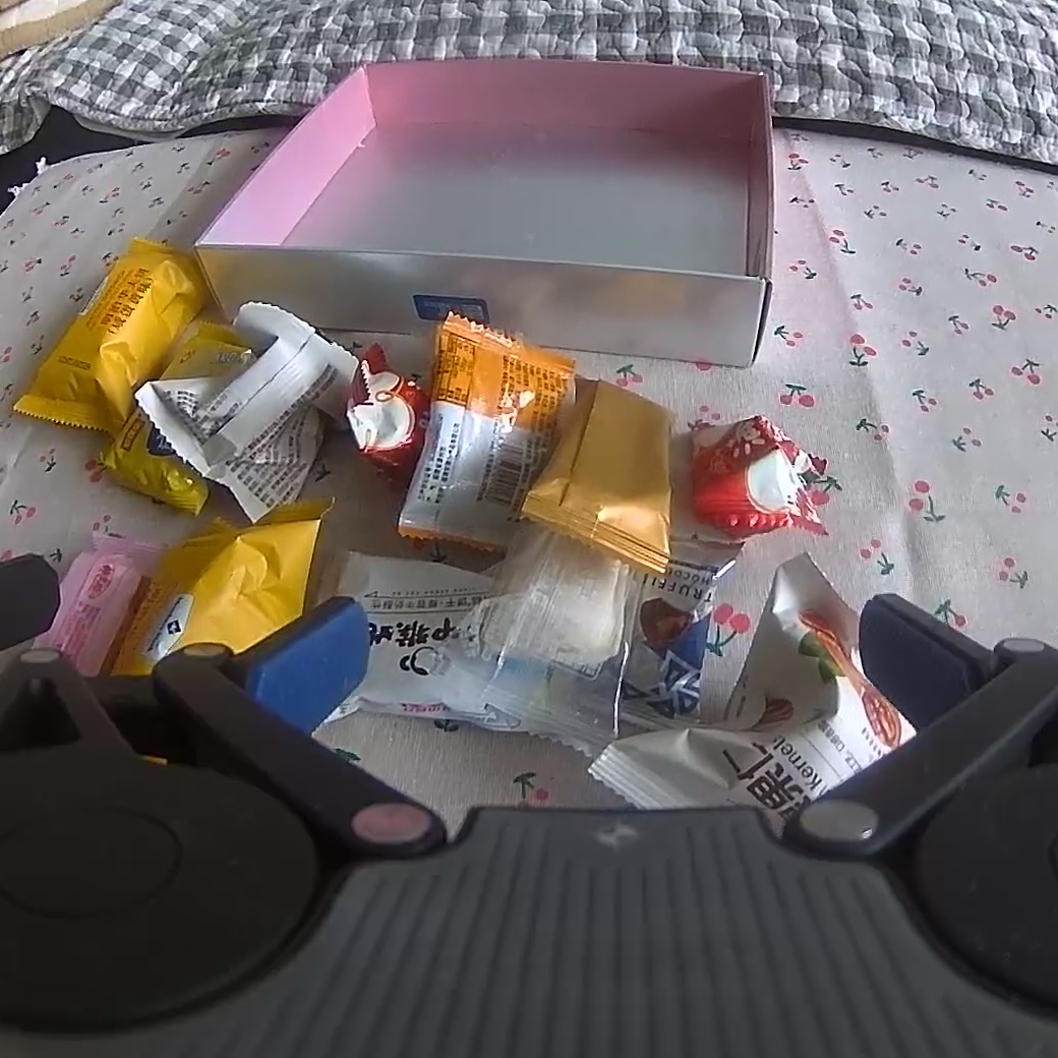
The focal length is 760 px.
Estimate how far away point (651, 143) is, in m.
0.423
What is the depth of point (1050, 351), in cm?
31.7
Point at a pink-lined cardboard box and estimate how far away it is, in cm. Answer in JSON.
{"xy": [577, 206], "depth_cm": 38.3}
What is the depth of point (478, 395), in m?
0.246
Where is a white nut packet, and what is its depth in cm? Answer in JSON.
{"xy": [249, 426], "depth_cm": 24.6}
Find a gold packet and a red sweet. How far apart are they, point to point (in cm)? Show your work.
Gold packet: pixel (599, 490), depth: about 20.8 cm
Red sweet: pixel (747, 467), depth: about 22.9 cm
Gap in the image plane: about 4.5 cm
Depth gap = 22.9 - 20.8 = 2.1 cm
Distance = sqrt(gap in the image plane^2 + depth gap^2) = sqrt(4.5^2 + 2.1^2) = 5.0 cm
